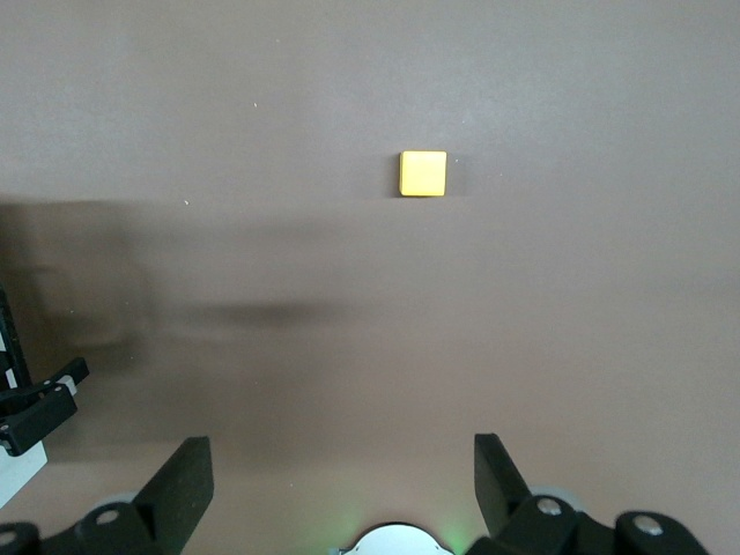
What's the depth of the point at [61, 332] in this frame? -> Its depth is about 24.1 inches.
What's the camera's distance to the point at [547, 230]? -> 22.6 inches or so.
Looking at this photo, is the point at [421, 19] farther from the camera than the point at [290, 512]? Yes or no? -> no
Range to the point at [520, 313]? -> Estimated at 23.7 inches.
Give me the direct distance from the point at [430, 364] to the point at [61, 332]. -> Just about 20.2 inches.
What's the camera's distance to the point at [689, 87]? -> Depth: 20.8 inches.
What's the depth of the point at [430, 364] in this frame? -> Looks like 24.5 inches.
